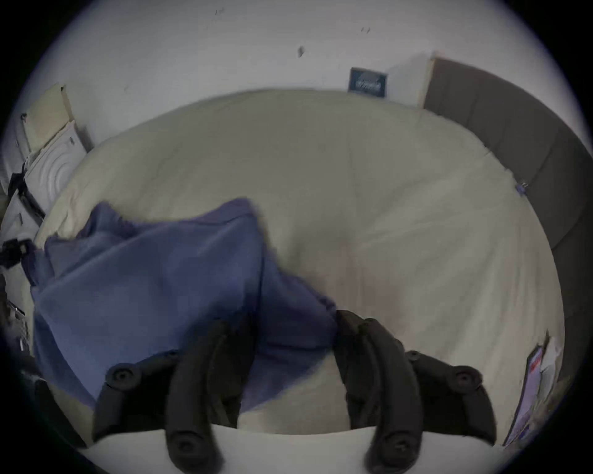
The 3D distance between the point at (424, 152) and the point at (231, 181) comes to 27.5 centimeters.
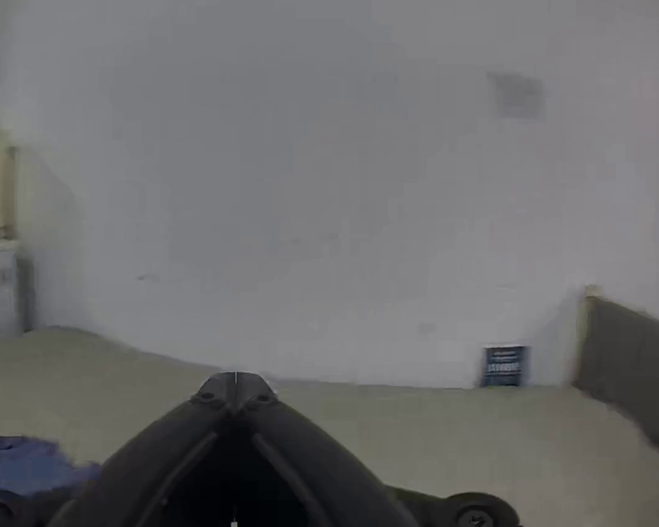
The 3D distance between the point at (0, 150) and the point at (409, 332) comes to 178.5 centimeters.
